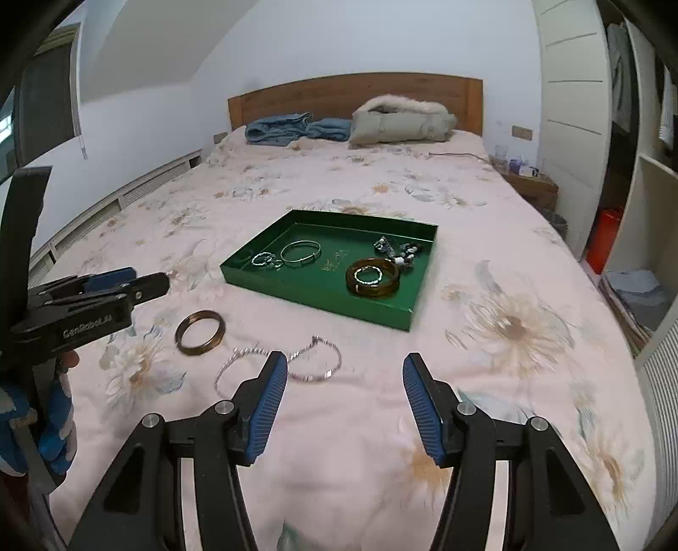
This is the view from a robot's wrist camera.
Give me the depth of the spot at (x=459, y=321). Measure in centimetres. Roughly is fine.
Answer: Somewhere near 29 cm.
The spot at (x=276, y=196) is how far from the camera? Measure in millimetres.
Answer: 692 mm from the camera.
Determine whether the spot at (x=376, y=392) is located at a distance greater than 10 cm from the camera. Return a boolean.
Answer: true
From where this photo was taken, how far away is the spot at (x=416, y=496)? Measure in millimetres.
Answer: It's 152 mm away.
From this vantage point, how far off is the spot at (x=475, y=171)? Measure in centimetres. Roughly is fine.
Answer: The depth is 85 cm.
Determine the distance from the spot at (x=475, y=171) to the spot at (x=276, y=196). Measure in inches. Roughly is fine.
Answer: It's about 29 in.
